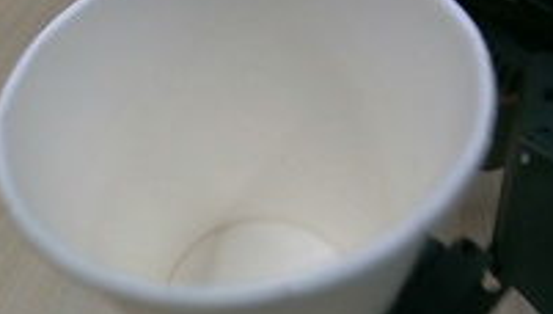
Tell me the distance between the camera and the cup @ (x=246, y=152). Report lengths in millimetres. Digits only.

129

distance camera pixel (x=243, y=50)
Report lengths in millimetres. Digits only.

106

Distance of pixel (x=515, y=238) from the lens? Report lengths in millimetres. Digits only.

110

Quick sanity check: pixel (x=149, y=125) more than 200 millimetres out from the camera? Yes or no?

no

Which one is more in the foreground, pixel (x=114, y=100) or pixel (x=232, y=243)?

pixel (x=114, y=100)

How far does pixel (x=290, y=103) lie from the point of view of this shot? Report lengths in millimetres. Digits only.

114

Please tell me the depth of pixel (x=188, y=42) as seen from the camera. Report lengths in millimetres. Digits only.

101

